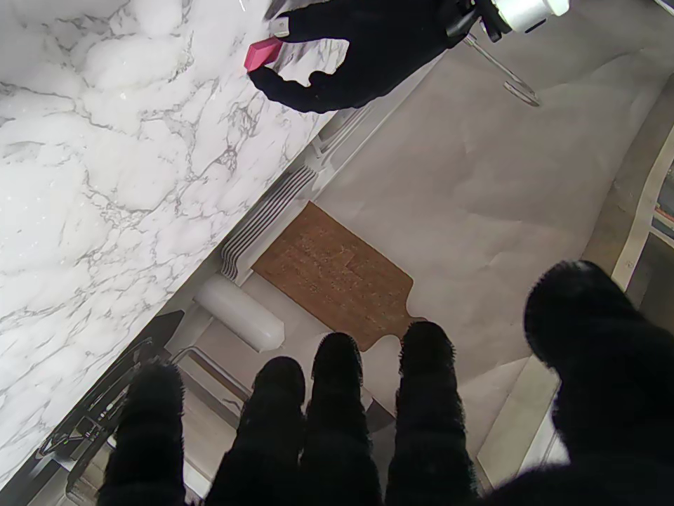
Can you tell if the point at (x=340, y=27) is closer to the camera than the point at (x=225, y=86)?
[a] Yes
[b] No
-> a
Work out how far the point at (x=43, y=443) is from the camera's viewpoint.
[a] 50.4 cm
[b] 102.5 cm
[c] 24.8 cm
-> a
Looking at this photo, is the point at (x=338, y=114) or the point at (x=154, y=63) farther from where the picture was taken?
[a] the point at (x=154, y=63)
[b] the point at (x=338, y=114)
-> b
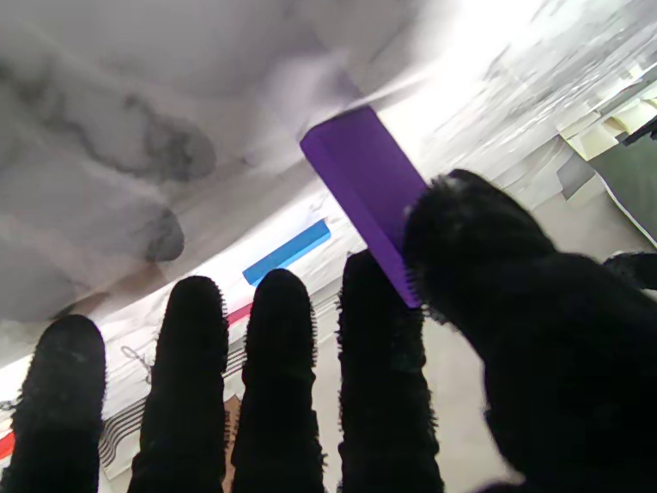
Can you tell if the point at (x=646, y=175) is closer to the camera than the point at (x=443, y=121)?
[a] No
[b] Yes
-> a
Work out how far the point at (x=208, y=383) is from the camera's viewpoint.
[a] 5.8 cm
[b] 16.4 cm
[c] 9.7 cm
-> c
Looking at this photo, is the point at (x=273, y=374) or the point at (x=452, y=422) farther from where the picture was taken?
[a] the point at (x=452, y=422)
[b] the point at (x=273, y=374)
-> a
